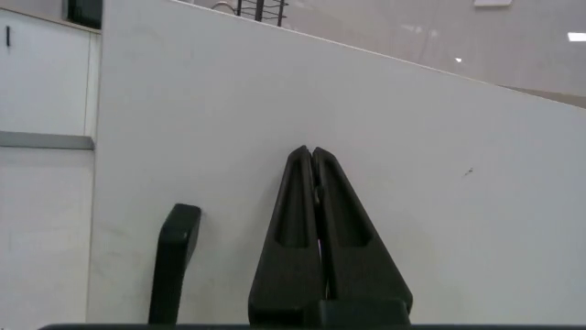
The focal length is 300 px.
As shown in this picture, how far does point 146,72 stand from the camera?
0.116 metres

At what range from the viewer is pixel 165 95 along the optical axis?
11.8 cm
